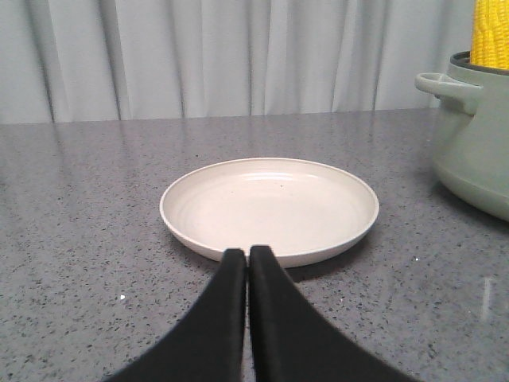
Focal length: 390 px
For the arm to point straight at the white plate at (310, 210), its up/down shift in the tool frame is 0.10 m down.
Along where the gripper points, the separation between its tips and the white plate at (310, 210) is 0.24 m.
